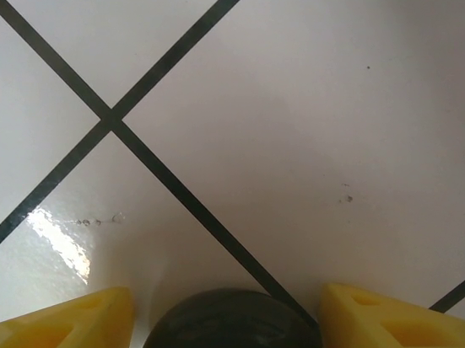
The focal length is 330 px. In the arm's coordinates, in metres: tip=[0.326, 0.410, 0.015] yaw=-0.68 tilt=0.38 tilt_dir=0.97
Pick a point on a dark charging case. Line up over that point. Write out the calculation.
Dark charging case: pixel (230, 338)
Going straight down, the gripper lands at: (224, 303)
Offset right in the image ~ 0.002 m
Offset up in the image ~ 0.003 m
Image right, in the arm's axes = (cos(yaw), sin(yaw)) = (cos(-0.68), sin(-0.68)) = (0.778, -0.629)
Image up, in the arm's axes = (-sin(yaw), cos(yaw)) = (0.629, 0.778)
Move = offset right * image right + offset up * image up = 0.002 * (0.778, -0.629) + 0.003 * (0.629, 0.778) = (0.003, 0.001) m
New position = tip + move = (0.326, 0.410) + (0.003, 0.001) = (0.329, 0.411) m
Distance to move = sqrt(0.003**2 + 0.001**2) = 0.003 m
Already lined up (within 0.02 m)? 0.003 < 0.02, so yes
